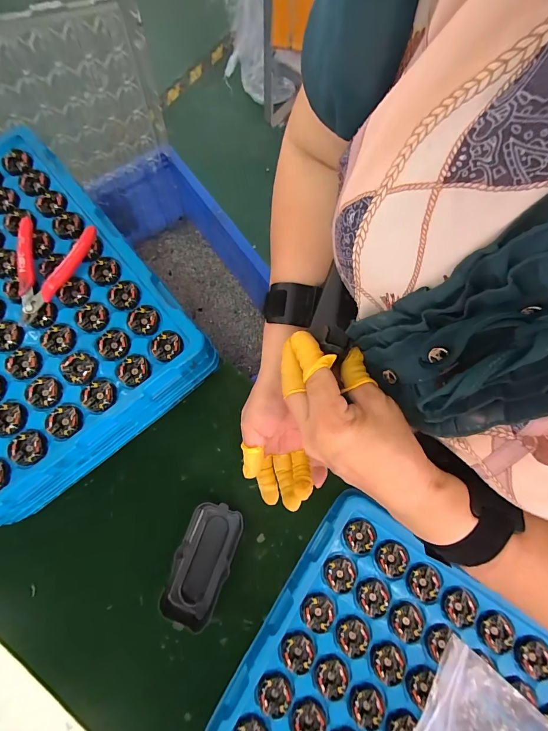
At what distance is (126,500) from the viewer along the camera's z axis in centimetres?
36.5

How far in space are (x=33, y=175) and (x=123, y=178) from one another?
0.701ft

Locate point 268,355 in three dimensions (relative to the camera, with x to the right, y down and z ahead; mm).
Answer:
(-5, -9, 303)

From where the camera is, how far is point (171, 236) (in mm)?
718

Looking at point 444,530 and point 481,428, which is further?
point 444,530

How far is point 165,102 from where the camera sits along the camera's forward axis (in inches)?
53.51

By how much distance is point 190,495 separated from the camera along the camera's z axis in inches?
14.43

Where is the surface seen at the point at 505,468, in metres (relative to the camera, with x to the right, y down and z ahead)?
(0.125, 0.056, 0.179)

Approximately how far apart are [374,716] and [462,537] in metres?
0.232

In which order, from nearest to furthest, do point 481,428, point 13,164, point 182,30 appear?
point 481,428, point 13,164, point 182,30

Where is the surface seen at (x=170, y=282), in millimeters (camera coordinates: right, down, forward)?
(-216, -174, 695)

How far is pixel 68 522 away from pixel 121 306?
23.8cm

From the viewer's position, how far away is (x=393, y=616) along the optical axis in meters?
0.325

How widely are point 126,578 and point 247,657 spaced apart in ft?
0.468

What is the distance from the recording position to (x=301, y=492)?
12.01 inches

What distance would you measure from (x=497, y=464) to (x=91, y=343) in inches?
14.12

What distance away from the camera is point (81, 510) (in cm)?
35.9

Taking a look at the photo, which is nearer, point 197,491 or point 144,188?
point 197,491

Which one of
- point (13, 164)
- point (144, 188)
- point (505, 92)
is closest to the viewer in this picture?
point (505, 92)

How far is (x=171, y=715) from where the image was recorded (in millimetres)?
316

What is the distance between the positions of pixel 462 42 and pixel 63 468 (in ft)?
1.303

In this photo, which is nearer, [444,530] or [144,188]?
[444,530]

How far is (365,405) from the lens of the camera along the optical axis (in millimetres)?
226
